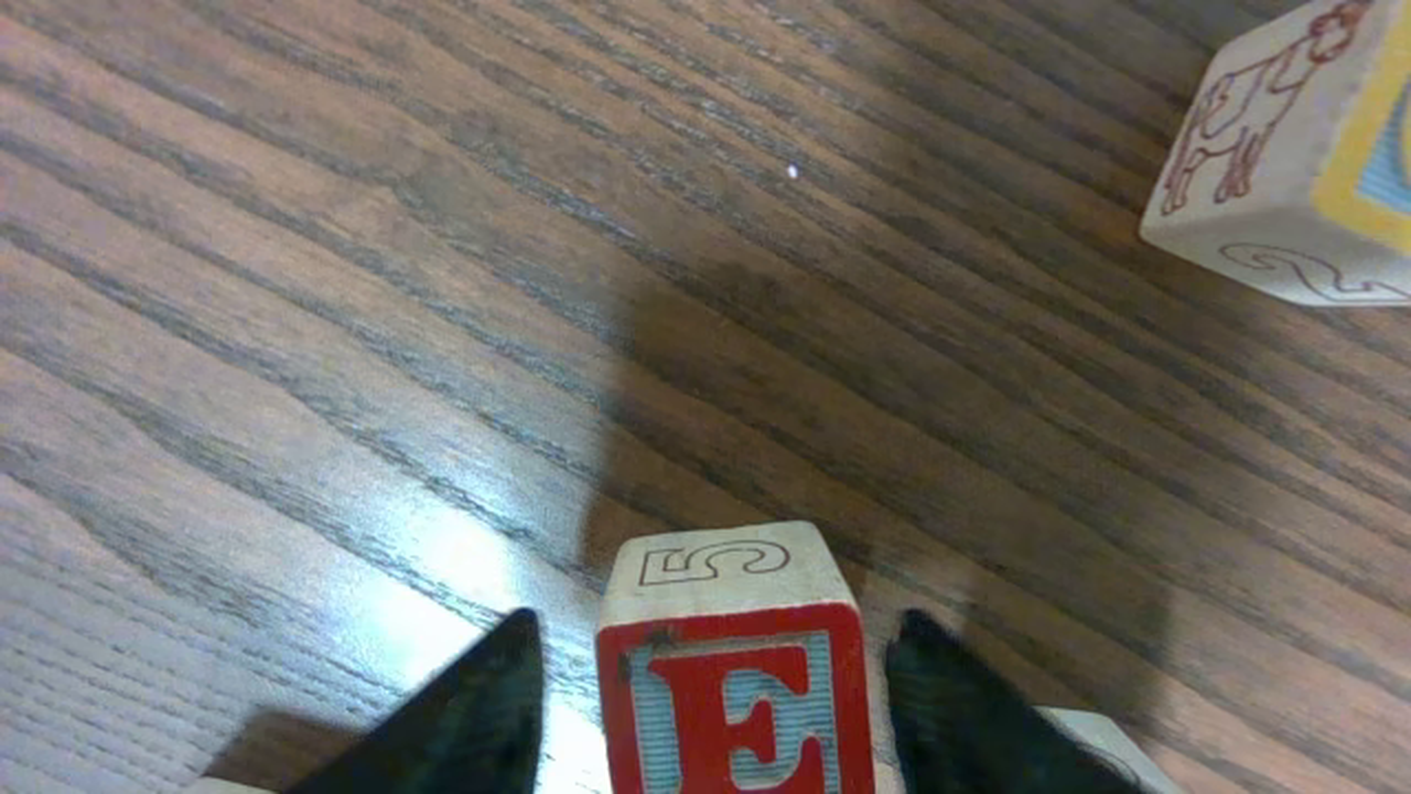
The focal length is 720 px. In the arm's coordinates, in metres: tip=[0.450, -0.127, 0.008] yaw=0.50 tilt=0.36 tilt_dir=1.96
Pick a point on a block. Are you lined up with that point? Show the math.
Block: at (733, 676)
Where the gripper would land: (704, 651)
Offset right in the picture ≈ 0.003 m
Offset up in the picture ≈ 0.005 m, ignoring height (the point only appears below the landing spot because of the viewpoint)
Picture right, in the arm's axes = (cos(yaw), sin(yaw)) = (cos(0.50), sin(0.50)) = (0.878, 0.479)
Picture up, in the arm's axes = (-sin(yaw), cos(yaw)) = (-0.479, 0.878)
Move = offset right × picture right + offset up × picture up = 0.003 × (0.878, 0.479) + 0.005 × (-0.479, 0.878) = (0.000, 0.006) m
Target = tip + move = (0.450, -0.127) + (0.000, 0.006) = (0.450, -0.121) m
Distance to move = √(0.000² + 0.006²) = 0.006 m
Lined up (within 0.02 m)? 0.006 < 0.02, so yes
